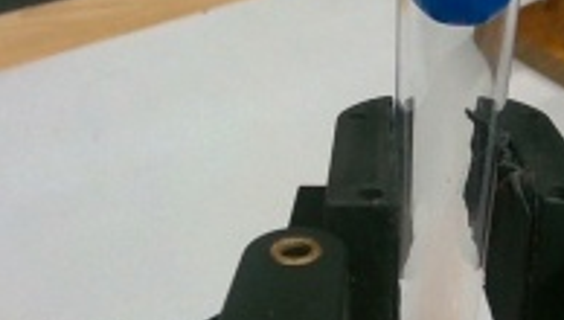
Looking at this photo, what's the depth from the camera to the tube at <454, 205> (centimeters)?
Around 7.6 cm

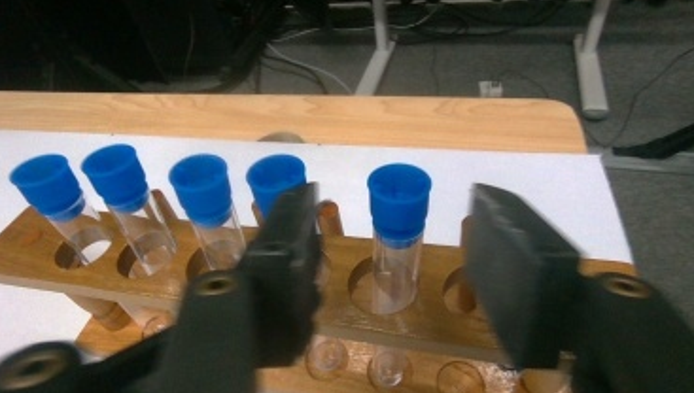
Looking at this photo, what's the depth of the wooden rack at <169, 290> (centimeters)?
Around 14.3 cm

